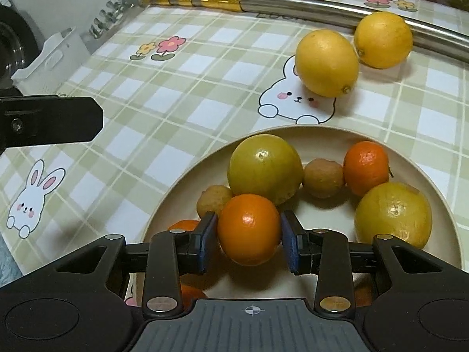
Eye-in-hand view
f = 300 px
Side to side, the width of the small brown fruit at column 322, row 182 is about 26 millimetres.
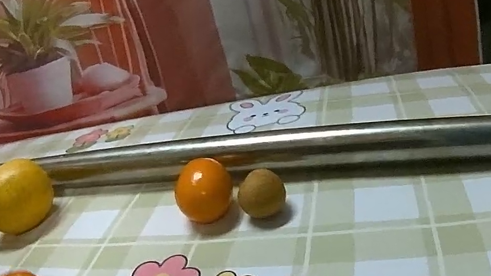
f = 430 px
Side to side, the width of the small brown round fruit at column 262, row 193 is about 27 millimetres.
